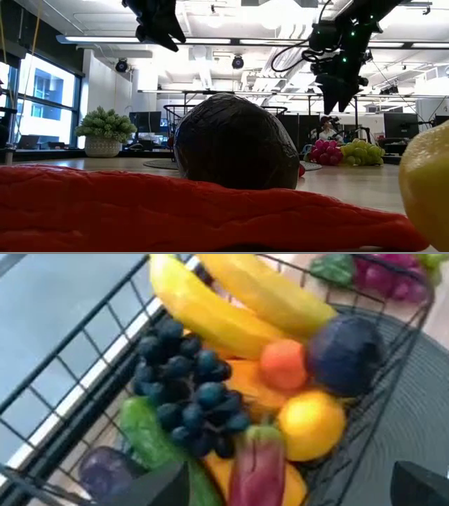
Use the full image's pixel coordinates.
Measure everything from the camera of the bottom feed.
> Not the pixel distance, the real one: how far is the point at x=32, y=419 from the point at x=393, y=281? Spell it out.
Fifty inches.
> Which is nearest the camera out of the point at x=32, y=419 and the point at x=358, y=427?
The point at x=358, y=427.
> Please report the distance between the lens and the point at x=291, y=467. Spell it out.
Thirteen inches.
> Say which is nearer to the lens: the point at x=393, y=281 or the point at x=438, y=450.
The point at x=438, y=450.
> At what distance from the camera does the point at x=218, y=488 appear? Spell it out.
Thirteen inches.
